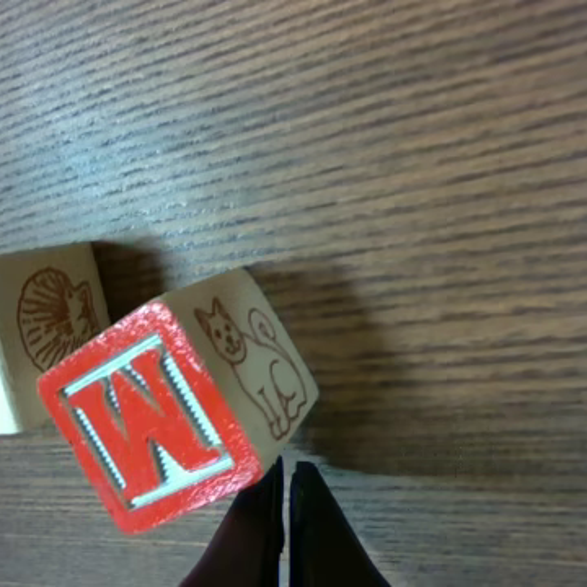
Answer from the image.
* **the cube located at (180,400) physical width:** 4.0 cm
* **lens-to-cube located at (180,400) distance:** 7.7 cm
